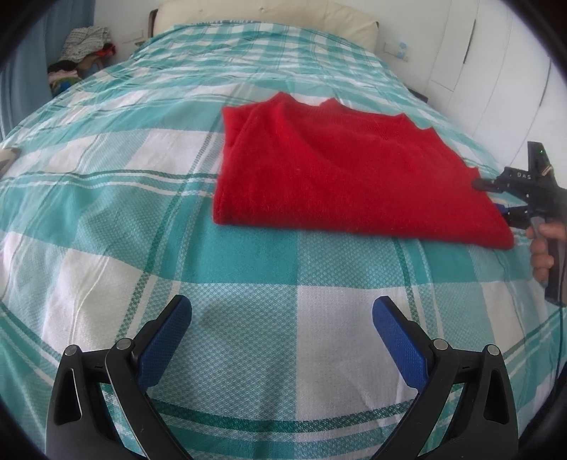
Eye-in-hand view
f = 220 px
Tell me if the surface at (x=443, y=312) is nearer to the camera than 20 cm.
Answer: Yes.
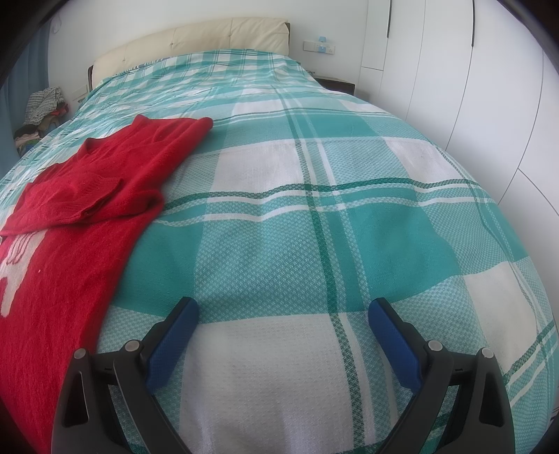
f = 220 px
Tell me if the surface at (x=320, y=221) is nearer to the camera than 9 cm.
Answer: No.
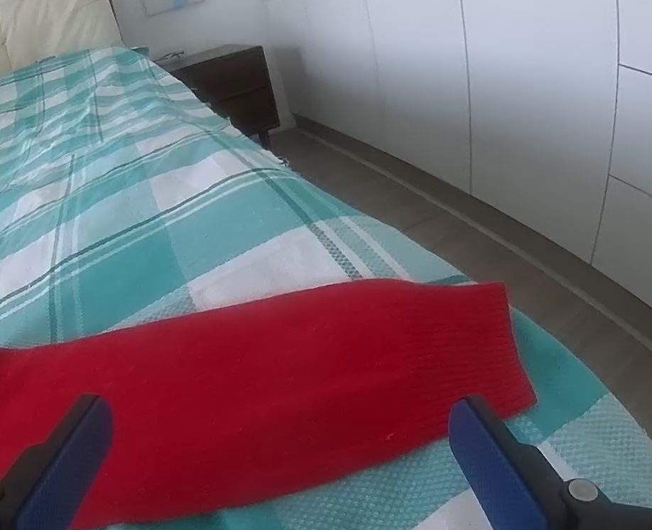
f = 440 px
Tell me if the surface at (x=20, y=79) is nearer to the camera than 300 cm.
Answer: Yes.
